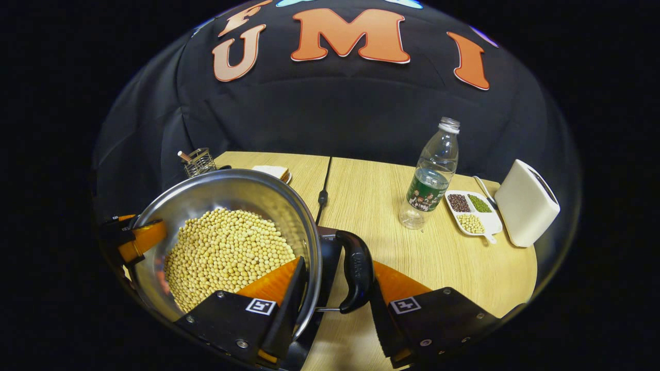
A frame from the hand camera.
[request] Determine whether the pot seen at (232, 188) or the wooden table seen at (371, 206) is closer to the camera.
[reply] Closer: the pot
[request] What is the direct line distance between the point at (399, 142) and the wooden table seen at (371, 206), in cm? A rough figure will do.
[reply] About 32 centimetres apart.
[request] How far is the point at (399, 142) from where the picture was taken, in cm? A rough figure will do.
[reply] The depth is 51 centimetres.
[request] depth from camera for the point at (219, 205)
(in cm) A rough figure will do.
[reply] Looks like 22 centimetres.
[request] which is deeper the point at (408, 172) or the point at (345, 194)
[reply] The point at (408, 172) is the farther one.
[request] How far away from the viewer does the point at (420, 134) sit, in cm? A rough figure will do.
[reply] Maybe 47 centimetres.
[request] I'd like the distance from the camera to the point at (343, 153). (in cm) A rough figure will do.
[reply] Estimated at 58 centimetres.
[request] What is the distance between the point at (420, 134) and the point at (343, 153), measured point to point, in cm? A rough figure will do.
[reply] It's about 29 centimetres.
